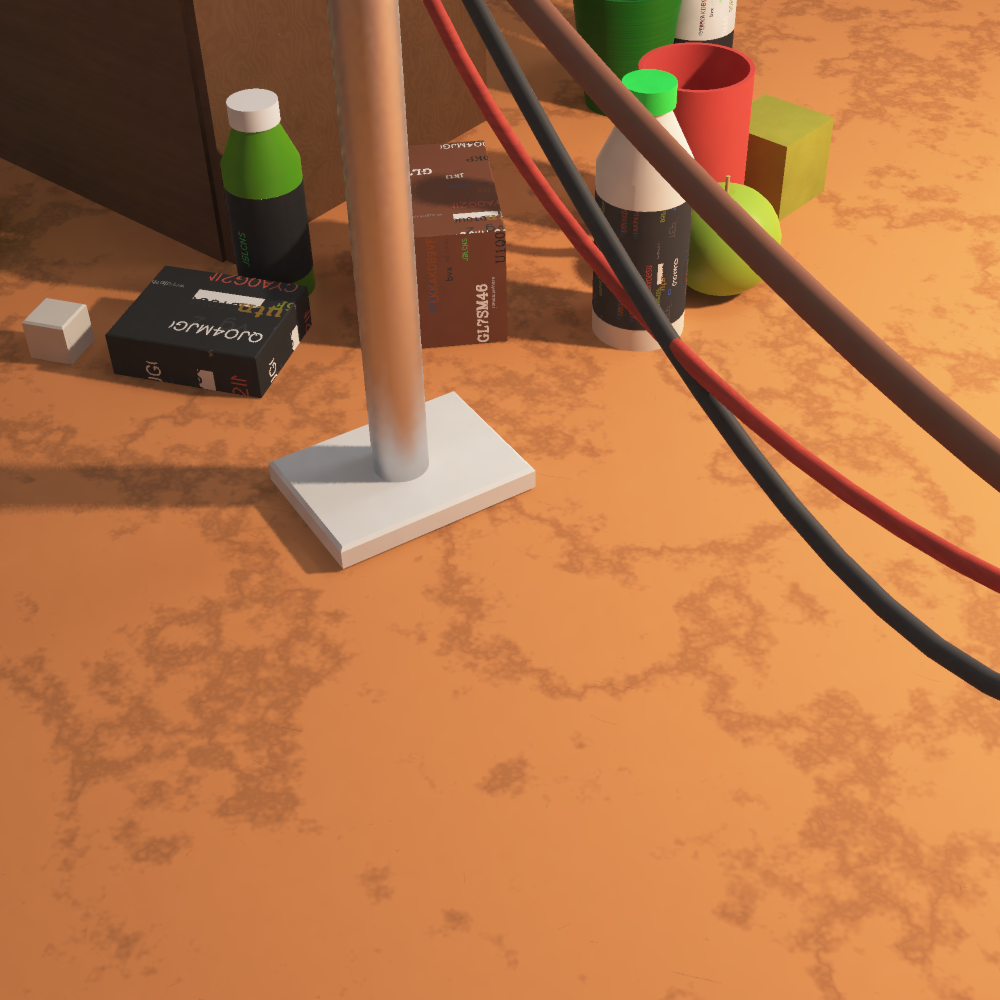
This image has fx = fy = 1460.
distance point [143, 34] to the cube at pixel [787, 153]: 41cm
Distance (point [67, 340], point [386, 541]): 26cm
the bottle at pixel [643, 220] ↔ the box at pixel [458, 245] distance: 11cm
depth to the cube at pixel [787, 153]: 95cm
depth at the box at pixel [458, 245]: 83cm
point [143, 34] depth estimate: 88cm
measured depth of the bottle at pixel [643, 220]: 81cm
